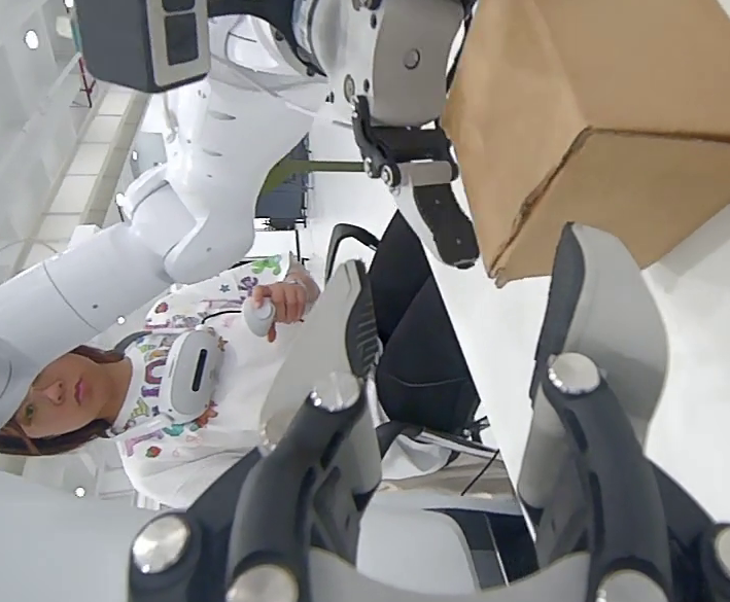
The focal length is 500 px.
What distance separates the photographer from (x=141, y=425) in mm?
908

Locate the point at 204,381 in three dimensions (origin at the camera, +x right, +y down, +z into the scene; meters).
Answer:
(-0.268, 0.128, 0.915)

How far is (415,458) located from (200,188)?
58.3cm

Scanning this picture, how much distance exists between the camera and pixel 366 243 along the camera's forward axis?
3.349 feet

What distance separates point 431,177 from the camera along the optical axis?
0.686ft

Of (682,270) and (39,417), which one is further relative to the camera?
(39,417)

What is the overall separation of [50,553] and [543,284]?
1.315 feet

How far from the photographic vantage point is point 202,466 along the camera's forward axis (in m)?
0.907

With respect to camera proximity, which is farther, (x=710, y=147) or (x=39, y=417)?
(x=39, y=417)

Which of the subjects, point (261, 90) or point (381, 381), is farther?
point (381, 381)

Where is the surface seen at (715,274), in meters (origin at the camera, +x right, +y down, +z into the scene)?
(0.128, -0.010, 0.158)

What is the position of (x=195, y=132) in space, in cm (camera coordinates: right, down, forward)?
(-12.9, -13.2, 39.6)

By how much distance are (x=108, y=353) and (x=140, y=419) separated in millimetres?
133

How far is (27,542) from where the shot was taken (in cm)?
40.2

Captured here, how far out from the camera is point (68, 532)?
1.389 ft

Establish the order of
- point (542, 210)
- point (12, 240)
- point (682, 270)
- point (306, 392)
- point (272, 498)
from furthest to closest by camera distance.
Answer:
point (12, 240) > point (682, 270) > point (542, 210) > point (306, 392) > point (272, 498)

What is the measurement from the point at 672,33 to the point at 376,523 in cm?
50.5

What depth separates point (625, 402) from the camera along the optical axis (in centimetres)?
8.4

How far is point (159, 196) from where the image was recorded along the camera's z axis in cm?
51.4

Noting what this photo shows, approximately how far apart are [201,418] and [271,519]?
0.895 m

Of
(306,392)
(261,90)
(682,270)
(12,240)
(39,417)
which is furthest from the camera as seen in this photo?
(12,240)

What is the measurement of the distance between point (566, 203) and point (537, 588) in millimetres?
108

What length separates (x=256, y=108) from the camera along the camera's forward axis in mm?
367
